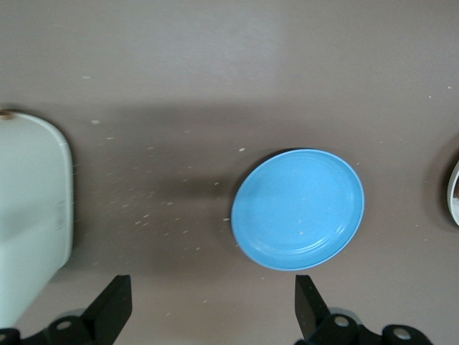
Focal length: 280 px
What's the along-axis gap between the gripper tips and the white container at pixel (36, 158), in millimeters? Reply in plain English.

The gripper's remaining advance to be level with the white container at pixel (36, 158) is 139 millimeters.

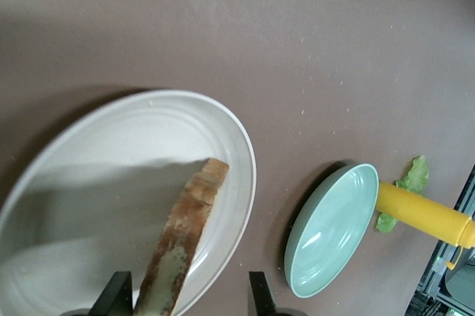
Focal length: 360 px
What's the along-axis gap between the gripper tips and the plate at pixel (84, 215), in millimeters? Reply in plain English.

The gripper's remaining advance to be level with the plate at pixel (84, 215) is 67 millimeters.

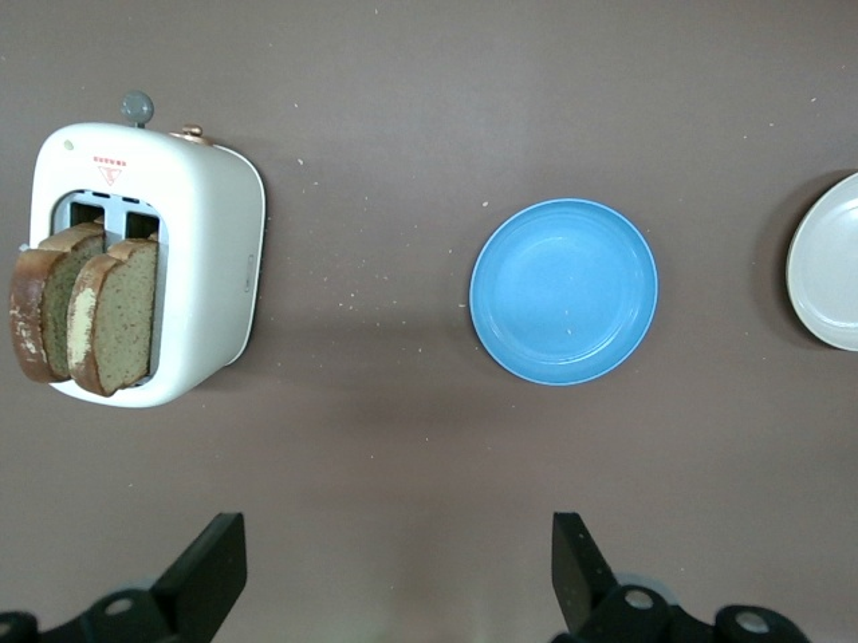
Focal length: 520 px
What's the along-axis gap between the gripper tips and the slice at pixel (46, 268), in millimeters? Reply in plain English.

The gripper's remaining advance to be level with the slice at pixel (46, 268) is 182 millimeters.

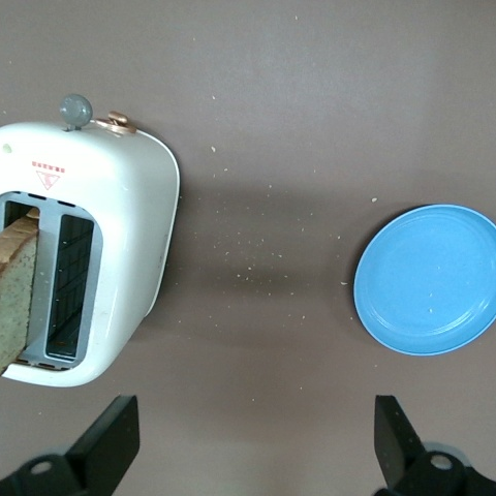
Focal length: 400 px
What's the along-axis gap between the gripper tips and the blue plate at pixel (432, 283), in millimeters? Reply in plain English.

The gripper's remaining advance to be level with the blue plate at pixel (432, 283) is 346 millimeters.

